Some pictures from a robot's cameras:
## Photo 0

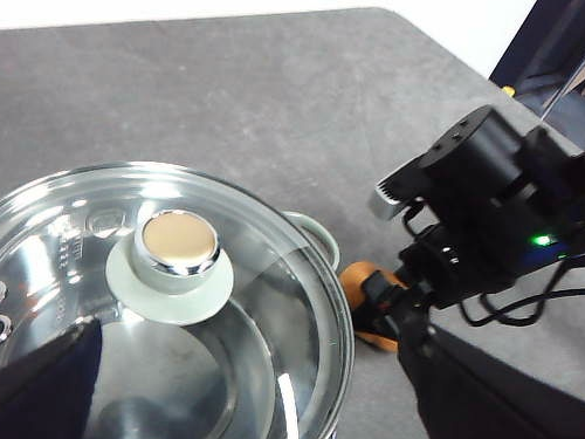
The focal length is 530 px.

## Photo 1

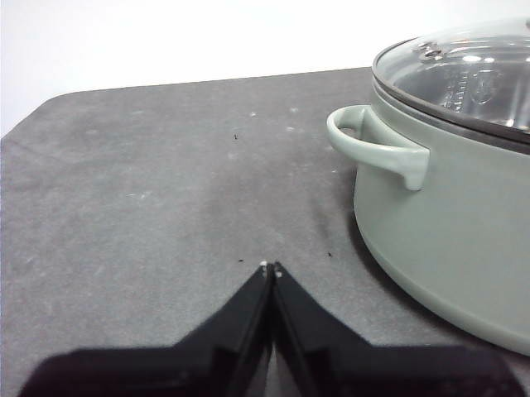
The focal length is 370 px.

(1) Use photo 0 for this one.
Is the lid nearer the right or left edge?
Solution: left
